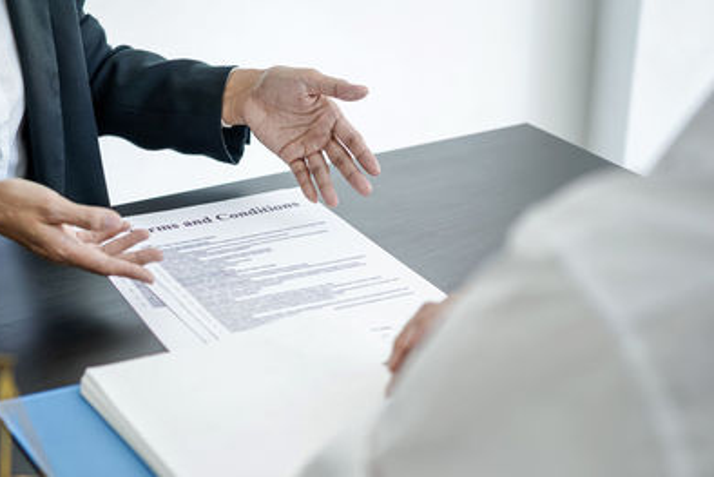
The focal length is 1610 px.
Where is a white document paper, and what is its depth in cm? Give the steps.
Pixel: (267, 269)
Edge pixels: (111, 280), (444, 294)
Apparent size = sqrt((444 - 111)^2 + (294 - 280)^2) = 333 px
True size ≈ 26.2 cm
Depth = focal length * true size / apparent size = 1610 * 26.2 / 333 = 126.7 cm
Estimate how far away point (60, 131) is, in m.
1.570
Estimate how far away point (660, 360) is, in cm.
69.1
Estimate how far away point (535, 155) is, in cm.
147.7
